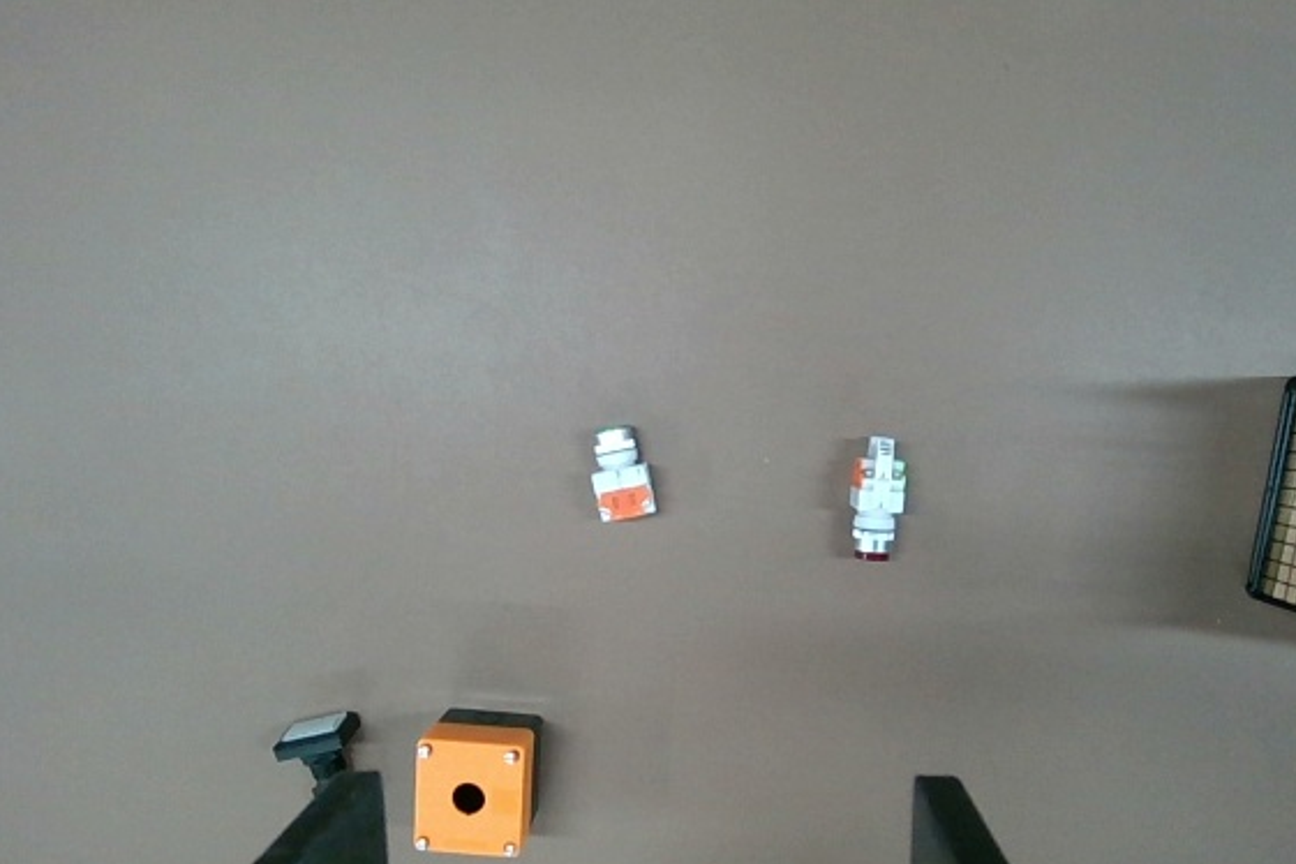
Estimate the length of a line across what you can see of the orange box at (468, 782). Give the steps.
Real span ≈ 7.8 cm
Edge pixels: (416, 778), (534, 787)
Apparent span = √((534 - 416)² + (787 - 778)²) = 118 px
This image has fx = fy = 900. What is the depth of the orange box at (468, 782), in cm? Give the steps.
Distance from the camera = focal length × real span / apparent span = 900 × 7.8 / 118 = 59.5 cm
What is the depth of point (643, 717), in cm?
64.8
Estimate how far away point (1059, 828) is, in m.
0.652
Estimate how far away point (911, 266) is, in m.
0.618
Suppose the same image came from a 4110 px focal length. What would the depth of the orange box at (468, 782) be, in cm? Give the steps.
Distance from the camera = focal length × real span / apparent span = 4110 × 7.8 / 118 = 271.7 cm
